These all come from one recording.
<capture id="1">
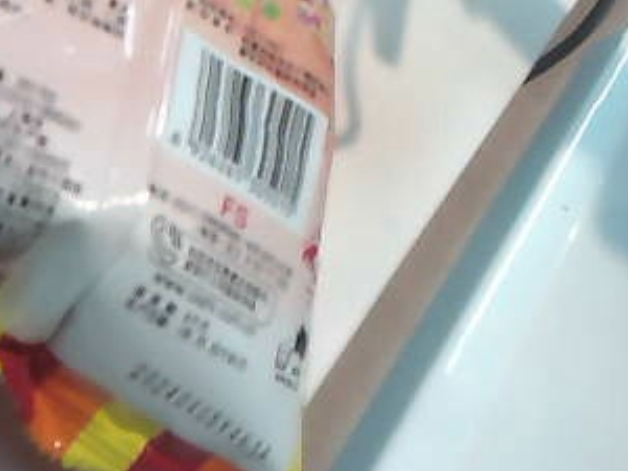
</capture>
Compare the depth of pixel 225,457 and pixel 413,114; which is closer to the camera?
pixel 225,457

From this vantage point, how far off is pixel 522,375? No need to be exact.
~12 in

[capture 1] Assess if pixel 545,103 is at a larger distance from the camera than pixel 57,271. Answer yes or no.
yes

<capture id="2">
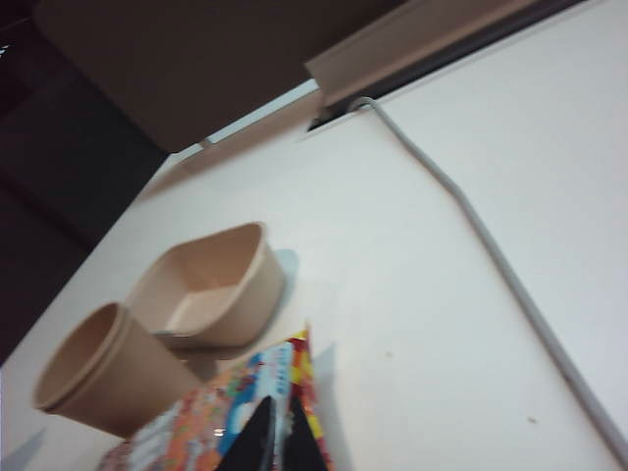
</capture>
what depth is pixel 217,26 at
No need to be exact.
~26 in

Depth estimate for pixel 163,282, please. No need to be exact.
~18 in

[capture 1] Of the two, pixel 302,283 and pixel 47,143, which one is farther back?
pixel 302,283

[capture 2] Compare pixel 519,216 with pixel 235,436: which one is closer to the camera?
pixel 235,436

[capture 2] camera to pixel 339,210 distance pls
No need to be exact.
~16 in

